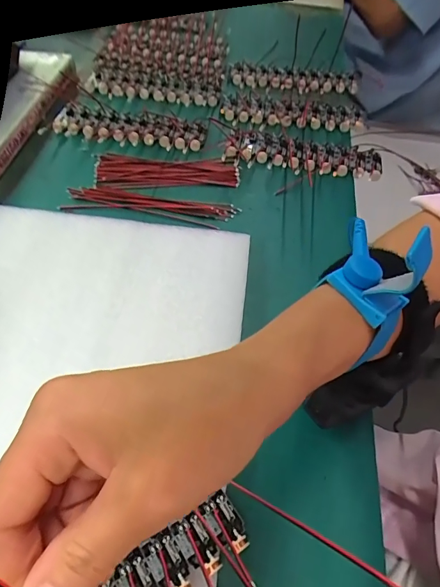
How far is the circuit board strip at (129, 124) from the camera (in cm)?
42.4
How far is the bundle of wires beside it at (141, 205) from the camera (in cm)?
36.1
